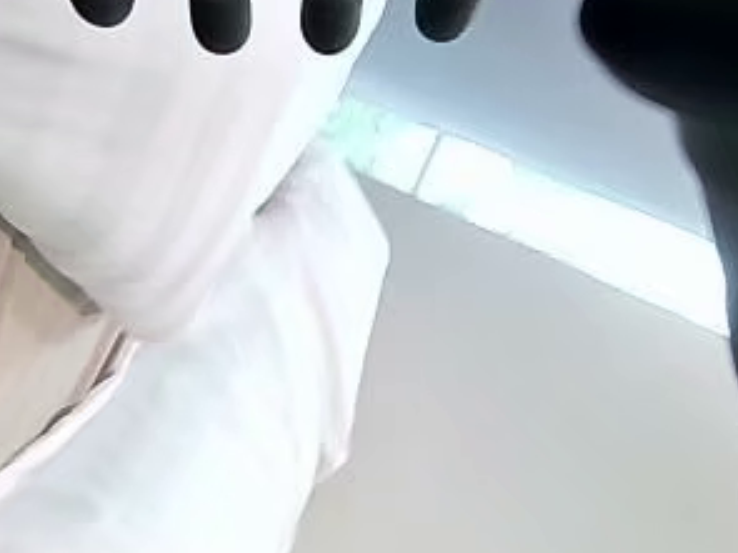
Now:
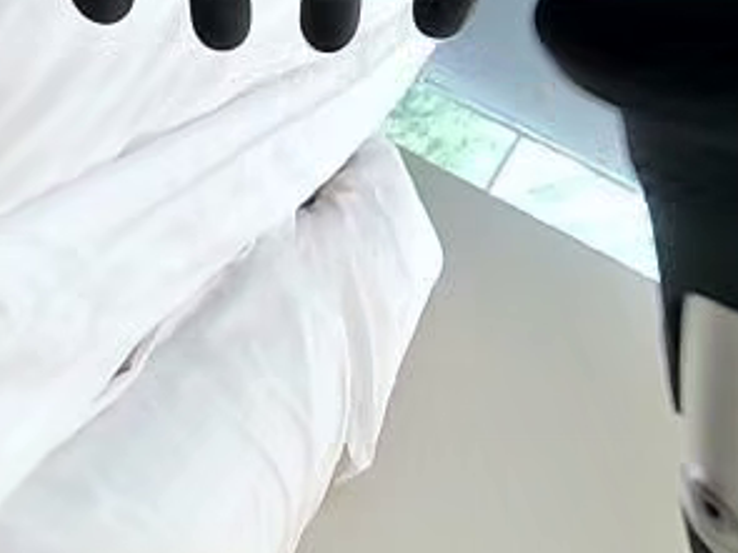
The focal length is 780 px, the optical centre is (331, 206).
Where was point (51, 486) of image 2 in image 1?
[46, 505]
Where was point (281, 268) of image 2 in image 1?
[248, 269]
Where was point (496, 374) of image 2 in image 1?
[453, 364]
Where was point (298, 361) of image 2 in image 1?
[278, 358]
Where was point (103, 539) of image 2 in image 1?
out of view
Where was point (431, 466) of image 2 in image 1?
[401, 460]
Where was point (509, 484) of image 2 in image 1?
[476, 472]
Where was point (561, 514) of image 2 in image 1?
[528, 498]
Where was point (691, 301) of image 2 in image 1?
on the gripper
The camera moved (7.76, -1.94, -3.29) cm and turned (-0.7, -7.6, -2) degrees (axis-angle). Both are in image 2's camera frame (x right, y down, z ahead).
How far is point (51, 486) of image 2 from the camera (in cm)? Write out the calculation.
Same point in image 1: (46, 505)
Lens distortion: small
Without the rotation = (46, 505) rotated by (0.7, 7.6, 2) degrees = (150, 475)
Parallax in x = 150 − 51 = 99 px
Pixels from centre = 150 − 331 = -181 px
Depth = (focal length × move right − pixels from centre × move ahead) ÷ parallax = (780 × 7.76 − (-181) × (-3.29)) ÷ 99 = (6052.8 − 595.49) ÷ 99 = 5457.31 ÷ 99 = 55.1 cm
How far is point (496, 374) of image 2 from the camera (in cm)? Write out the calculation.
Same point in image 1: (453, 364)
Lens distortion: small
Without the rotation = (453, 364) rotated by (0.7, 7.6, 2) degrees = (556, 365)
Parallax in x = 556 − 496 = 60 px
Pixels from centre = 556 − 331 = 225 px
Depth = (focal length × move right − pixels from centre × move ahead) ÷ parallax = (780 × 7.76 − 225 × (-3.29)) ÷ 60 = (6052.8 − (-740.25)) ÷ 60 = 6793.05 ÷ 60 = 113.2 cm
